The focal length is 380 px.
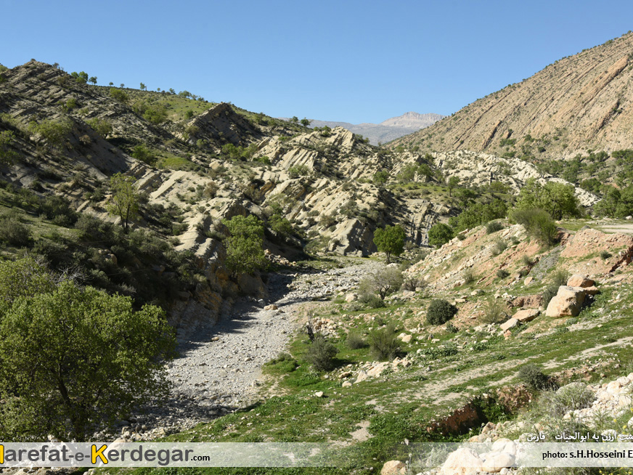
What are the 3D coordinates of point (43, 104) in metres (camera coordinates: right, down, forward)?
(-55.27, -26.82, 75.43)

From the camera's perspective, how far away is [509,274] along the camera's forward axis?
2563cm

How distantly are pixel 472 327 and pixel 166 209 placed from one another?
4642 centimetres

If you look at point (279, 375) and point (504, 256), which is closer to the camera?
point (279, 375)

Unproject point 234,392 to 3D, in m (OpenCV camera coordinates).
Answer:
(-4.20, 7.88, 19.12)

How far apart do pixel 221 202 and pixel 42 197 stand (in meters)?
24.5

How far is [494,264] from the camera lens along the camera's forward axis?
27.8 meters

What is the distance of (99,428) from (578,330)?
19.5 meters

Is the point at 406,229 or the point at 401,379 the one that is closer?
the point at 401,379

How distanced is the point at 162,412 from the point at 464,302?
1790cm

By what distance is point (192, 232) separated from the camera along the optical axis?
43985 millimetres

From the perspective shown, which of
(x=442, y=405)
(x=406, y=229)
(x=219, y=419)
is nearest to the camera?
(x=442, y=405)

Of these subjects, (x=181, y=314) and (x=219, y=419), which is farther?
(x=181, y=314)

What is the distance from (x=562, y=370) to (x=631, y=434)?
610 centimetres

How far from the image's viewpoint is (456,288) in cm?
2825

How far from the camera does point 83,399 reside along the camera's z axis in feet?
41.7

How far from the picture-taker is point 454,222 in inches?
2778

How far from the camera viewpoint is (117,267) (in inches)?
1165

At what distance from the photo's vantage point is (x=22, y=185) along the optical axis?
43203 millimetres

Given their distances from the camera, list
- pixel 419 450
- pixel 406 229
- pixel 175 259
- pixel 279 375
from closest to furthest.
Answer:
pixel 419 450 < pixel 279 375 < pixel 175 259 < pixel 406 229

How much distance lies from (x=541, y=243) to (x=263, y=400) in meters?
20.9

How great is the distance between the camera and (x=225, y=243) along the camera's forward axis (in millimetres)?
45031

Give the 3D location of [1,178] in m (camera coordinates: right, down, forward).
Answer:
(-35.18, -6.60, 41.49)
